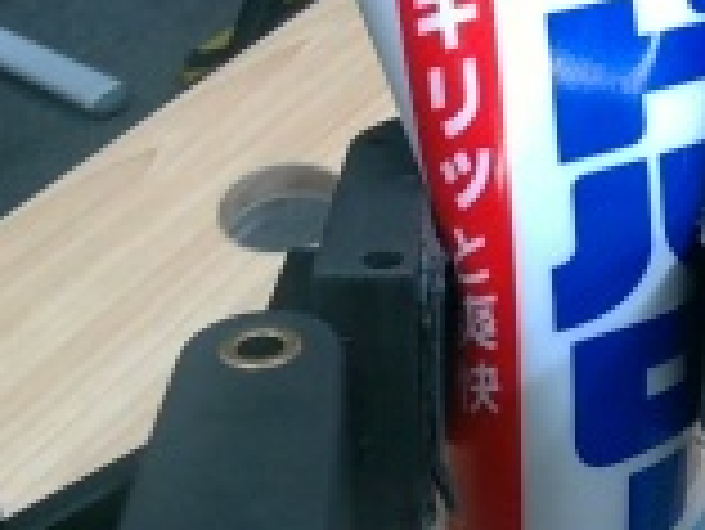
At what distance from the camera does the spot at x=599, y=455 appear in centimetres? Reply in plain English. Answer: By my estimate, the spot at x=599, y=455 is 9.3 centimetres from the camera.
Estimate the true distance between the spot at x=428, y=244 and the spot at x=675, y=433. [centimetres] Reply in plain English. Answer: As the crow flies, the spot at x=428, y=244 to the spot at x=675, y=433 is 3.3 centimetres.
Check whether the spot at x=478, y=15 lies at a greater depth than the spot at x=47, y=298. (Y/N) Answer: N
